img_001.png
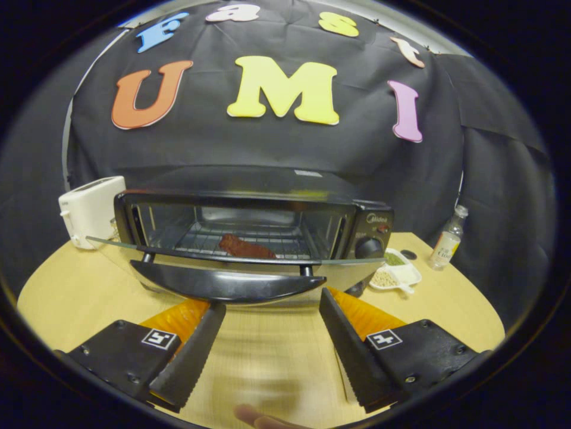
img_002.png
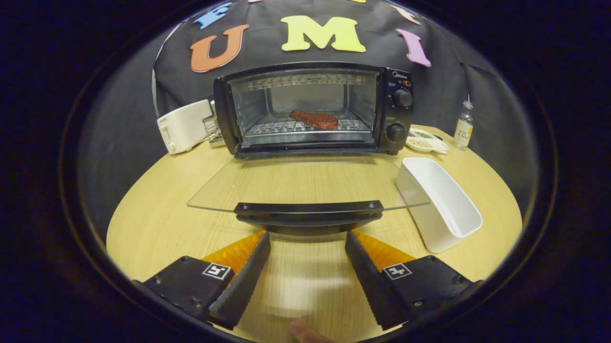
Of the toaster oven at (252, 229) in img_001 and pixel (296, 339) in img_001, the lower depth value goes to pixel (296, 339) in img_001.
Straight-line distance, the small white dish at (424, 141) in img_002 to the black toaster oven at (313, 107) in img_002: thirty-five centimetres.
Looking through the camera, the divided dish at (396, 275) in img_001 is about thirty-four centimetres away.
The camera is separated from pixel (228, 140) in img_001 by fifty-two centimetres.
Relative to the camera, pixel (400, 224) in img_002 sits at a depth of fifteen centimetres.
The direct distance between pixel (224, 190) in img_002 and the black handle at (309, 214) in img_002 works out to seventeen centimetres.
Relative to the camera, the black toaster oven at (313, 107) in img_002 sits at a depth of forty-three centimetres.
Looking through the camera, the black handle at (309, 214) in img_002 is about twelve centimetres away.
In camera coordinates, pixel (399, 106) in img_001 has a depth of fifty-one centimetres.
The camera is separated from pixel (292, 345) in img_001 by twenty centimetres.
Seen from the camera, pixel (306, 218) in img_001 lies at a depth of thirty-seven centimetres.
